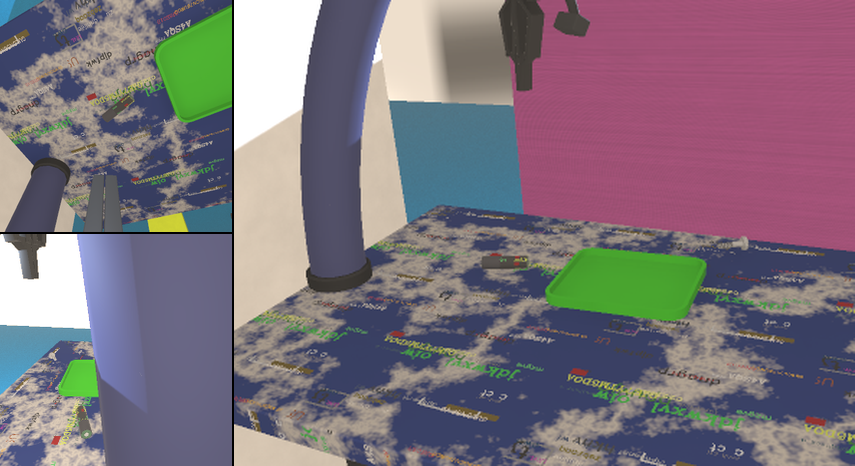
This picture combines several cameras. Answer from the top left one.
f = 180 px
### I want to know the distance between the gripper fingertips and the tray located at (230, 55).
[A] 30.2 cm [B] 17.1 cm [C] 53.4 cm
[A]

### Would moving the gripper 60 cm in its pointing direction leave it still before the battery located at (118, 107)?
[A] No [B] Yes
[A]

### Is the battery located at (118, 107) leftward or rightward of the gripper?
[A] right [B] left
[A]

